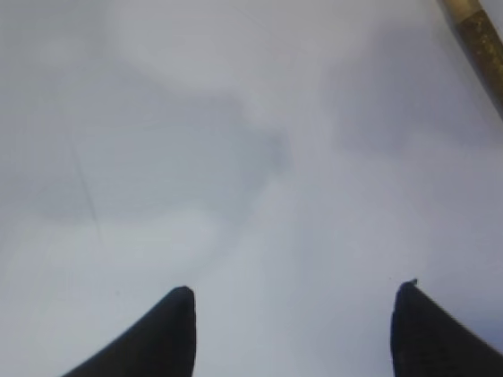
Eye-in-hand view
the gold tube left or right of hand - right
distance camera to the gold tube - 0.218 metres
